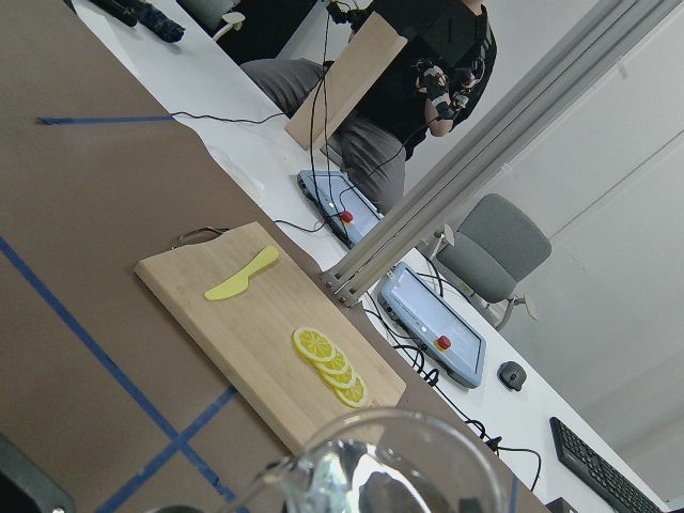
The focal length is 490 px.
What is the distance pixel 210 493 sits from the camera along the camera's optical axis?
1.411 ft

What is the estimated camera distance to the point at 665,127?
218.4 centimetres

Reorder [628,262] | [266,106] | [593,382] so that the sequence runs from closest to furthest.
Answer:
[266,106] → [628,262] → [593,382]

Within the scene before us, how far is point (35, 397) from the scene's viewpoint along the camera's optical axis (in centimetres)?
38.8

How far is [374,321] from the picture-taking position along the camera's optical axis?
1.016 meters

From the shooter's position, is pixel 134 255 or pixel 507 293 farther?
pixel 507 293

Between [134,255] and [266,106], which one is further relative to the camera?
[266,106]

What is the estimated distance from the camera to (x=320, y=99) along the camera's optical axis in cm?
135.4

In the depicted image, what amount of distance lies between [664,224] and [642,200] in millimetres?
153

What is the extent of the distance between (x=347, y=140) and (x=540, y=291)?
4.883 feet

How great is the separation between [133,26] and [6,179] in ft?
2.775

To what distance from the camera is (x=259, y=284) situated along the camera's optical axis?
641mm

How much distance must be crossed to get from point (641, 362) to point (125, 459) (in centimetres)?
273.1

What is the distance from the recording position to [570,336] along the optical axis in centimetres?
260.1

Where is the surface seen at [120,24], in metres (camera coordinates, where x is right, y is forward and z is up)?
(-0.527, 1.165, 0.546)

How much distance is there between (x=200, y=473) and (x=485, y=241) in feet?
6.941

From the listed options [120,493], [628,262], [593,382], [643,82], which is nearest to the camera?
[120,493]

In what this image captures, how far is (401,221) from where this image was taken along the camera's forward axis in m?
0.701

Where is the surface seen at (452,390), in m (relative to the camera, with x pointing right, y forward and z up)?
(0.229, 1.036, -0.285)

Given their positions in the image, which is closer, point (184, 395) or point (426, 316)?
point (184, 395)

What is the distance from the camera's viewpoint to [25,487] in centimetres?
17.8

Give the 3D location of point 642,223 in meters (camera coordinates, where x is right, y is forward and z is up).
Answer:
(1.414, 2.329, 0.146)

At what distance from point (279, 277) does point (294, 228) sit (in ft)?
1.284
